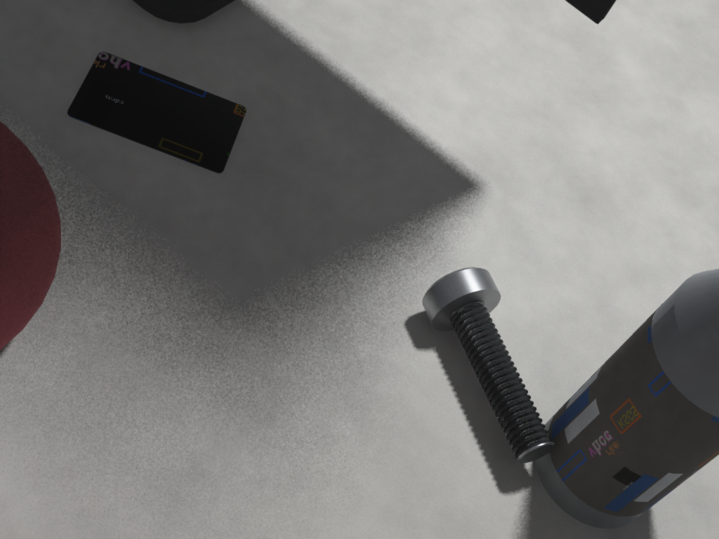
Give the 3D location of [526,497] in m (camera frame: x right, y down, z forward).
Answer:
(0.080, 0.110, 0.531)

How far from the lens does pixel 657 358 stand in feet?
1.504

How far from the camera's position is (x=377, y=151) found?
635mm

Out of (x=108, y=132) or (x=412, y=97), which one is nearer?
(x=108, y=132)

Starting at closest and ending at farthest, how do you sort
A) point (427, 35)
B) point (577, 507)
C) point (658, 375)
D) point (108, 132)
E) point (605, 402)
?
1. point (658, 375)
2. point (605, 402)
3. point (577, 507)
4. point (108, 132)
5. point (427, 35)

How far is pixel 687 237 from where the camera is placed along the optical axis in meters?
0.682

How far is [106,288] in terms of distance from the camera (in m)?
0.521

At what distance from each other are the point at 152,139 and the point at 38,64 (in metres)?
0.074

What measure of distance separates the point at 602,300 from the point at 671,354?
0.177m

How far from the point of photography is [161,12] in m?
0.633

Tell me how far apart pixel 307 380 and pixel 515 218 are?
0.593 feet

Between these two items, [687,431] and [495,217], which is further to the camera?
[495,217]

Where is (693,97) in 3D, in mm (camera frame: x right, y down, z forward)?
(232, -120, 771)

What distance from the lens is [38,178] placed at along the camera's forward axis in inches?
20.36

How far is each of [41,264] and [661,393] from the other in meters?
0.274

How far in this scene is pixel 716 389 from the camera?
440 millimetres

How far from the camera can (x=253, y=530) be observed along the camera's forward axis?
47.5cm

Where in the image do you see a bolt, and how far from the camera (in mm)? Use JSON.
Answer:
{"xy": [487, 355], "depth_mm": 541}
